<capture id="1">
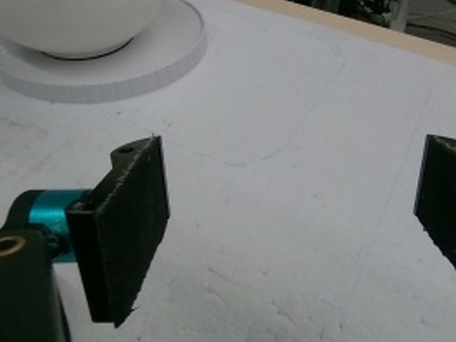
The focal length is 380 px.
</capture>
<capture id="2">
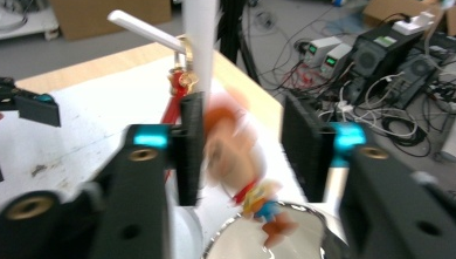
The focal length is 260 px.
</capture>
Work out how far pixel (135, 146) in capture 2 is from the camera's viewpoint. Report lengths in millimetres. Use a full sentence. The camera sees pixel (135, 146) in capture 2 at a depth of 80 mm.
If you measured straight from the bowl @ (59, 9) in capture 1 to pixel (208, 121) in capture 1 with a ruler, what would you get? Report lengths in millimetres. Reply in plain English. Straight-line distance, the bowl @ (59, 9) in capture 1 to pixel (208, 121) in capture 1: 110 mm.
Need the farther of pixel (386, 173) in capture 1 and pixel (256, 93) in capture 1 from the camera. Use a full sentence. For pixel (386, 173) in capture 1 versus pixel (256, 93) in capture 1, the deeper object is pixel (256, 93) in capture 1.
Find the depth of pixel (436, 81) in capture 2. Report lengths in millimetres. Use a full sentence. The camera is separated from pixel (436, 81) in capture 2 by 1539 mm.
